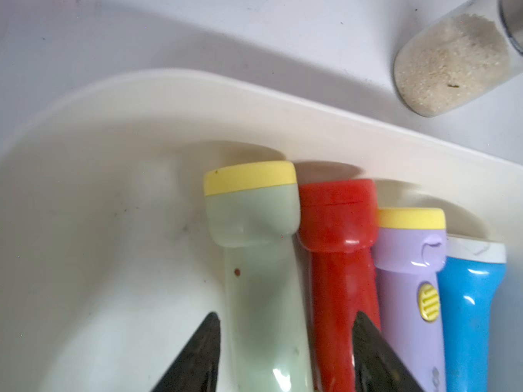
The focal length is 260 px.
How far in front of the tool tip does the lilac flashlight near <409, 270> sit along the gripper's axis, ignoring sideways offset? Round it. 4 cm
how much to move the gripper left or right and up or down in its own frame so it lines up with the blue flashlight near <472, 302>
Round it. right: 11 cm / down: 4 cm
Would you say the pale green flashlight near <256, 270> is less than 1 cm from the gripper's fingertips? no
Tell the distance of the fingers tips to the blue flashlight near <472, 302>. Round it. 13 cm
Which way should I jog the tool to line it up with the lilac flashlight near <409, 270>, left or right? right
